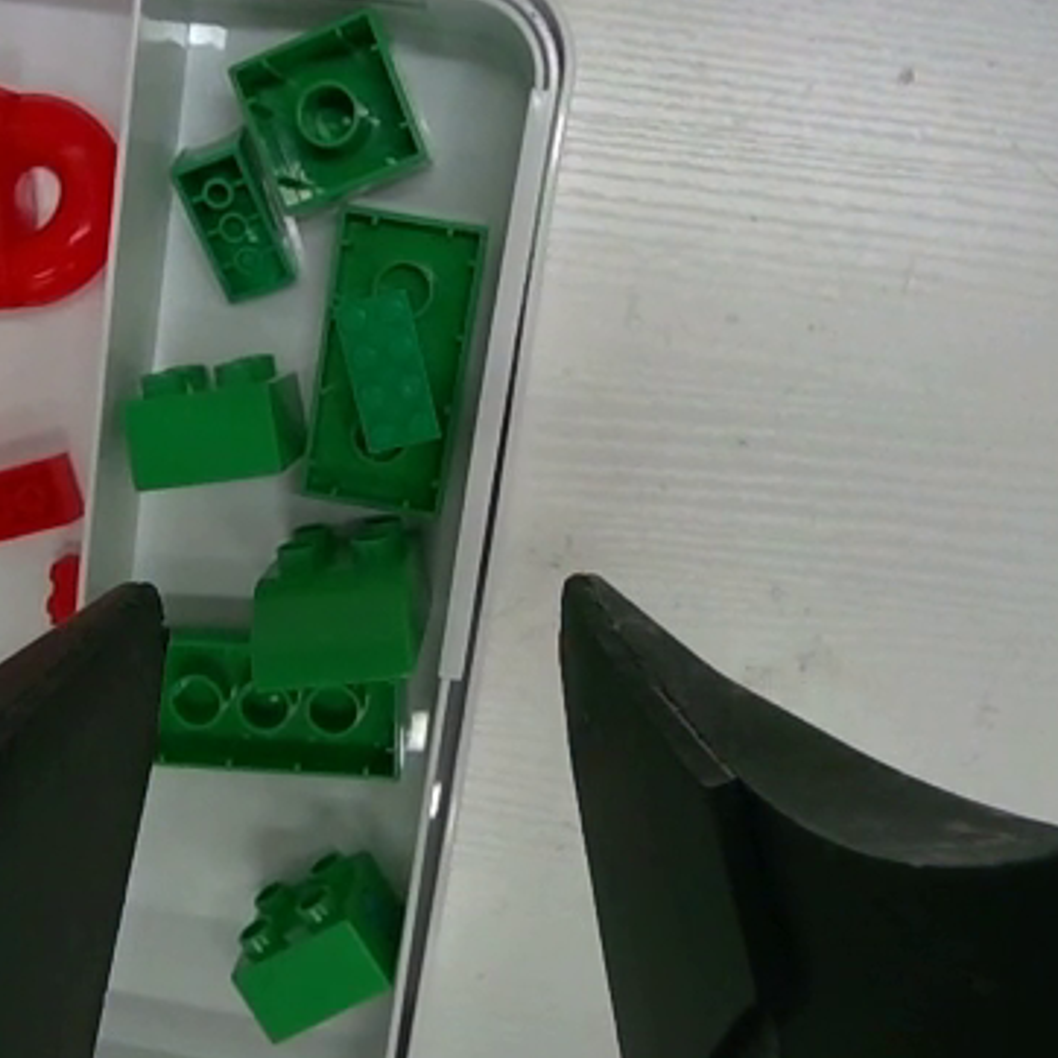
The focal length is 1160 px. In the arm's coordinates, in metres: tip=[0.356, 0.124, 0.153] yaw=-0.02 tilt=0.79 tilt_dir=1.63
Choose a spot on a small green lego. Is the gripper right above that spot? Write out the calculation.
Small green lego: pixel (340, 606)
Going straight down, the gripper lands at: (415, 504)
Error right in the picture ≈ -0.013 m
Error up in the picture ≈ -0.017 m
Picture right, in the arm's axes = (cos(yaw), sin(yaw)) = (cos(-0.02), sin(-0.02)) = (1.000, -0.020)
Picture up, in the arm's axes = (-sin(yaw), cos(yaw)) = (0.020, 1.000)
Move = error right · picture right + error up · picture up = -0.013 · (1.000, -0.020) + (-0.017) · (0.020, 1.000) = (-0.013, -0.017) m
Target = tip + move = (0.356, 0.124) + (-0.013, -0.017) = (0.343, 0.107) m
Length of the move = √((-0.013)² + (-0.017)²) = 0.021 m
Lined up (within 0.02 m)? 0.021 ≥ 0.02, so no
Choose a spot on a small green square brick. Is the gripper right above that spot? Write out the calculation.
Small green square brick: pixel (229, 200)
Going straight down, the gripper lands at: (415, 504)
Error right in the picture ≈ -0.038 m
Error up in the picture ≈ 0.065 m
Picture right, in the arm's axes = (cos(yaw), sin(yaw)) = (cos(-0.02), sin(-0.02)) = (1.000, -0.020)
Picture up, in the arm's axes = (-sin(yaw), cos(yaw)) = (0.020, 1.000)
Move = error right · picture right + error up · picture up = -0.038 · (1.000, -0.020) + 0.065 · (0.020, 1.000) = (-0.037, 0.066) m
Target = tip + move = (0.356, 0.124) + (-0.037, 0.066) = (0.319, 0.190) m
Length of the move = √((-0.037)² + 0.066²) = 0.076 m
Lined up (within 0.02 m)? 0.076 ≥ 0.02, so no
